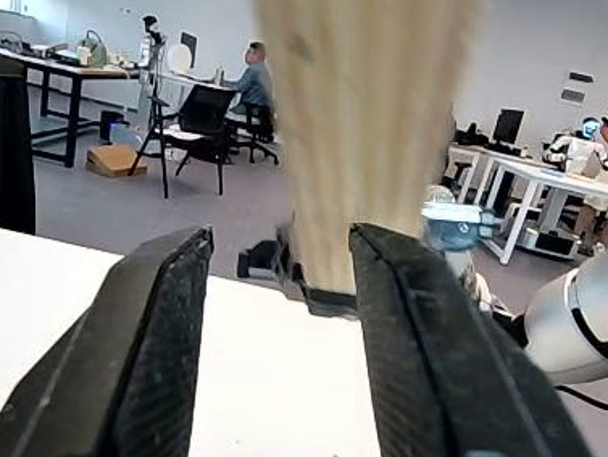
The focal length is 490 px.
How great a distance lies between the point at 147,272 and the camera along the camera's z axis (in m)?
0.073

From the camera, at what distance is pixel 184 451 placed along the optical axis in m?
0.077

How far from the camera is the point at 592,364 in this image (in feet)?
1.216

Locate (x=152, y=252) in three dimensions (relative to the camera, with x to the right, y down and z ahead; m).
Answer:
(-0.025, 0.004, 0.079)

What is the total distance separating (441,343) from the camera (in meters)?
0.064

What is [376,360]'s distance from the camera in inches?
3.36

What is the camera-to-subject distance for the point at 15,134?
1.015 meters

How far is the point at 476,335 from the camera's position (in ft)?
0.212

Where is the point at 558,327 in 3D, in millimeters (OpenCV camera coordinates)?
(186, 71, 380)

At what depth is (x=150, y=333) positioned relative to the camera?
63mm

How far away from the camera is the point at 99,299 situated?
6.8 centimetres

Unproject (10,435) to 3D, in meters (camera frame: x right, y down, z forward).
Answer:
(-0.033, 0.023, 0.053)

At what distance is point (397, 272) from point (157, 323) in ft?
0.118
